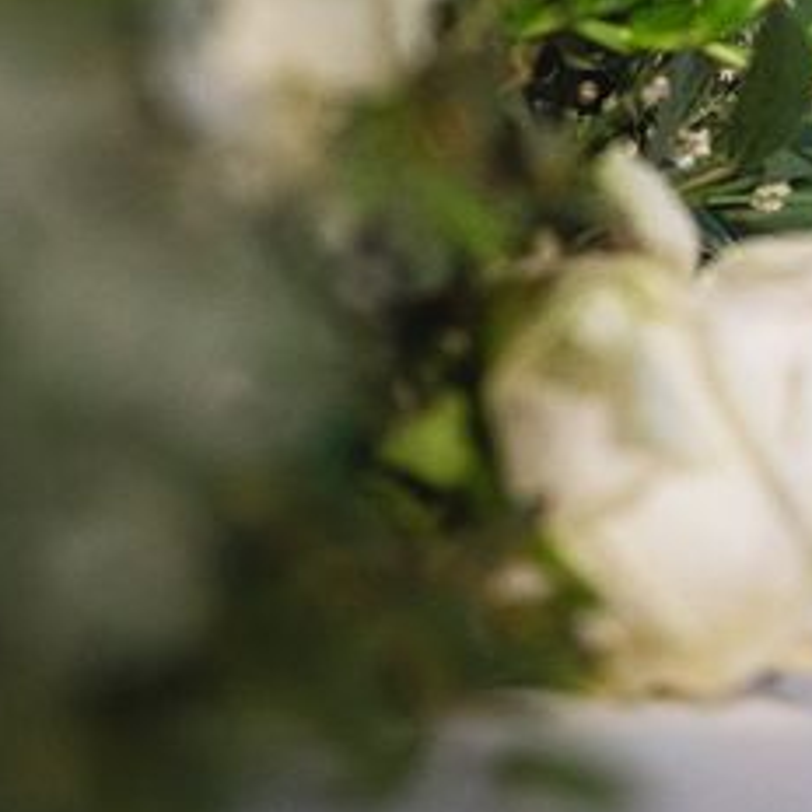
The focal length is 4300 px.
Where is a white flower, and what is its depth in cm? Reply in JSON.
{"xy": [712, 446], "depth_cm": 57.3}
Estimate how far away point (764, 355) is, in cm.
57.6
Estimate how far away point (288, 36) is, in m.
0.530
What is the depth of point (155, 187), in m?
0.516
